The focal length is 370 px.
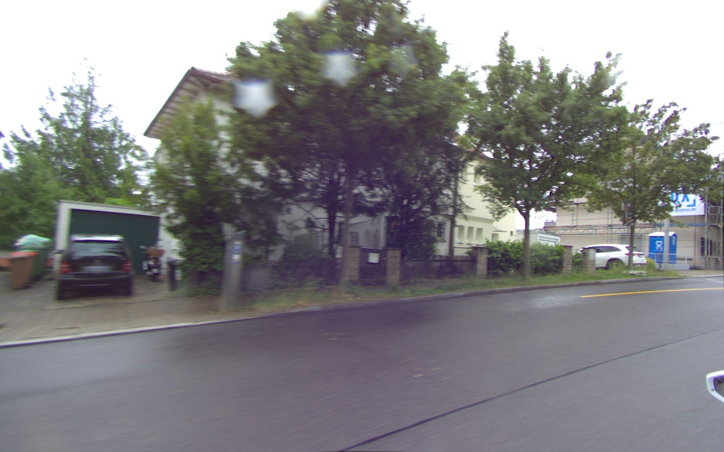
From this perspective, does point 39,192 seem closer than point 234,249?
No

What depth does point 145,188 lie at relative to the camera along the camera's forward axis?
880 cm

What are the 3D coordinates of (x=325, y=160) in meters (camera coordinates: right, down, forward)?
(-0.94, -1.58, 8.92)

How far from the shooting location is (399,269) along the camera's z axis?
45.8ft

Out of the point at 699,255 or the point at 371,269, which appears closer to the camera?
the point at 371,269

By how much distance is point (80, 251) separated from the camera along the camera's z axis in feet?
30.6

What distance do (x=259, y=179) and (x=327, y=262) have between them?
11.4 feet

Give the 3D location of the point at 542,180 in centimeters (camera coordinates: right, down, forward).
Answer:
(605, -158, 1260)

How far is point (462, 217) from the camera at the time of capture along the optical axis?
17549 mm

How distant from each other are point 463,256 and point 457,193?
2869 mm

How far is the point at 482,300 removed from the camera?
334 inches

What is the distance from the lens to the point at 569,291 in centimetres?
989

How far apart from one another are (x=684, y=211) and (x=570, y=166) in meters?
18.8

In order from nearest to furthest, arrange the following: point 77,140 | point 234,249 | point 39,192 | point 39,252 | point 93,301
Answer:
1. point 234,249
2. point 93,301
3. point 39,252
4. point 39,192
5. point 77,140

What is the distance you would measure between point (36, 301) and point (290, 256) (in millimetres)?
6176

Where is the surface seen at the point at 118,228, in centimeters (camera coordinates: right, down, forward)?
(-909, -2, 1370)

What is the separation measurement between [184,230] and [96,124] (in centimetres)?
2518

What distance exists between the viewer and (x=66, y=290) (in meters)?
10.1

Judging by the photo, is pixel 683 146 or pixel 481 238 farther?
pixel 481 238

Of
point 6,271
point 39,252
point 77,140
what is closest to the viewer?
point 39,252

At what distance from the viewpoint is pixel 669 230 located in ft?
86.9

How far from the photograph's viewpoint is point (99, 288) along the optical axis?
10552mm

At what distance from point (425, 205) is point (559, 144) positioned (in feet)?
15.1
